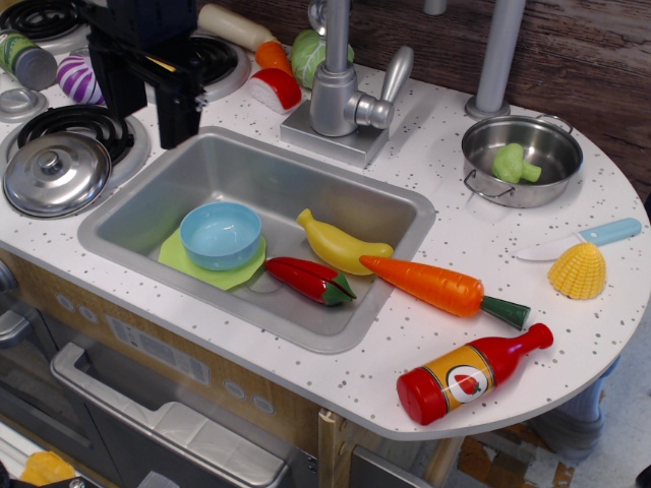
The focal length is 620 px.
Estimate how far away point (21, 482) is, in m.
0.261
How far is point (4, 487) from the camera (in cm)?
25.9
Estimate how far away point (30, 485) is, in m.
0.260
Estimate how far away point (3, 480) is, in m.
0.261
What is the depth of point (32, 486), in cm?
25.9
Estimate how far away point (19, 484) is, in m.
0.260
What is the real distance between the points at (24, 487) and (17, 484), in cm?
0.4
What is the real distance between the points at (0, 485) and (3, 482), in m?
0.002
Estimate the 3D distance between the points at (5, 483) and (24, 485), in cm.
0.8
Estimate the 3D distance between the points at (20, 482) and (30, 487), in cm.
0.5
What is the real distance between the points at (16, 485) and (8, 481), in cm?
0.4
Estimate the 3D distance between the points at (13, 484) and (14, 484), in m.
0.000
